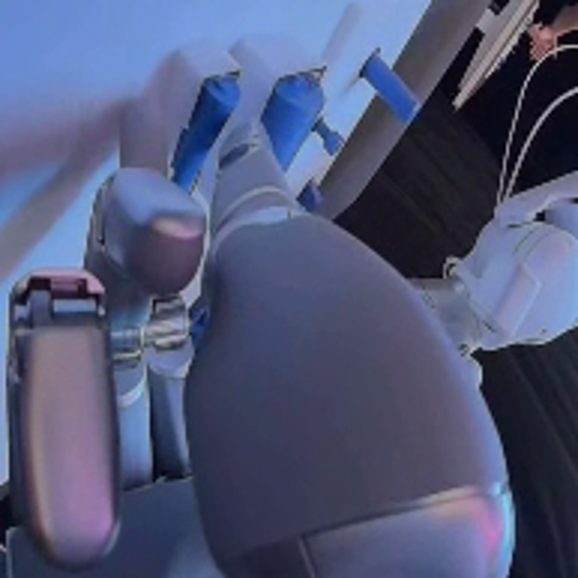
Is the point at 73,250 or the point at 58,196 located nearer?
the point at 58,196

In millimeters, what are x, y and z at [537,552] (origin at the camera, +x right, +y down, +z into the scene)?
(976, 807, 1313)

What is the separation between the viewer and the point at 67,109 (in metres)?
0.096

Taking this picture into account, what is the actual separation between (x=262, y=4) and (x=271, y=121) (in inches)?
1.44

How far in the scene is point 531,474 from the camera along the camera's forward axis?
1.475m

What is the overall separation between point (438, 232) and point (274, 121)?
174.1 cm

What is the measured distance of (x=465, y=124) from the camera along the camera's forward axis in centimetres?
213.0

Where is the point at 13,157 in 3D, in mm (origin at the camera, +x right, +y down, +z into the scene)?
(-75, -28, 90)

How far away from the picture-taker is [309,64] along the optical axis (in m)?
0.158

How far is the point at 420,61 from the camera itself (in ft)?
1.427

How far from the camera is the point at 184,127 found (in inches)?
5.06

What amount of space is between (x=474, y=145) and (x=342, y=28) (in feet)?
7.318

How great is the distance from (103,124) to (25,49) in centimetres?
4.0

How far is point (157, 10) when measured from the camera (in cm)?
9.9

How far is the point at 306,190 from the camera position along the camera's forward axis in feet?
1.156

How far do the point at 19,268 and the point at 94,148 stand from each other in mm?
46

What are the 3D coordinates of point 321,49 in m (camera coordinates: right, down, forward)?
(0.020, -0.099, 0.197)

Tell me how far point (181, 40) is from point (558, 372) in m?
2.269

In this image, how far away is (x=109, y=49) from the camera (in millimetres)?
95
